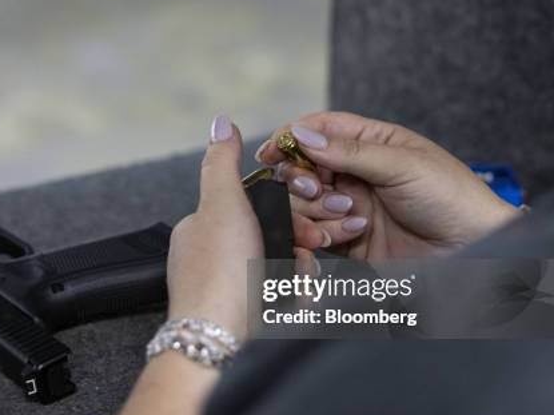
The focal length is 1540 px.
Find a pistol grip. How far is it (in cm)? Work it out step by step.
Location: (106, 278)
Endpoints: (38, 307), (167, 254)
Size in the image = sqrt((167 - 38)^2 + (307 - 254)^2) = 139 px
Physical size ≈ 9.1 cm
Depth = focal length * physical size / size in the image = 1540 * 9.1 / 139 = 100.8 cm
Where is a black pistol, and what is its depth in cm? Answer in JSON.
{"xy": [22, 290], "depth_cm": 97.5}
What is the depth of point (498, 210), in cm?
92.3
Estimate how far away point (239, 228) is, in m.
0.818
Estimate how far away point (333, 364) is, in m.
0.611
